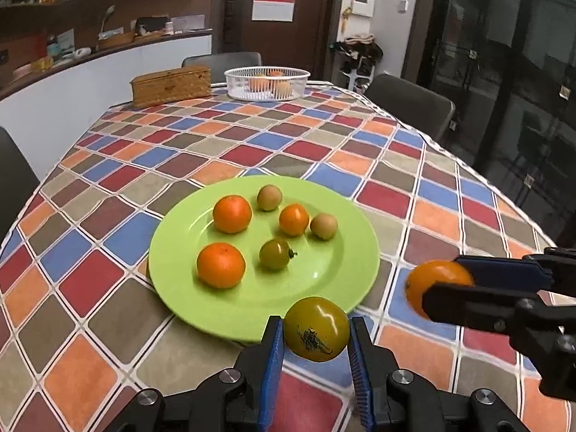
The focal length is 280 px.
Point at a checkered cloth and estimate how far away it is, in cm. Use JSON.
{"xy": [93, 376], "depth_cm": 15.3}
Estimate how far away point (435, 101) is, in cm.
60.6
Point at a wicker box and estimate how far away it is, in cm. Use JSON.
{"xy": [170, 85], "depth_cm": 64.4}
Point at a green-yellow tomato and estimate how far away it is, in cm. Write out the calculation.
Location: (317, 328)
Endpoints: (283, 329), (349, 329)
Apparent span = 349 - 283 = 66 px
True span ≈ 2.8 cm
Distance = focal length * true span / apparent span = 280 * 2.8 / 66 = 11.9 cm
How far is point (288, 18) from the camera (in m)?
1.661
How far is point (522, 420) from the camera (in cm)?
16.0
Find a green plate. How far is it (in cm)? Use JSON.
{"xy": [342, 272], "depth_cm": 24.8}
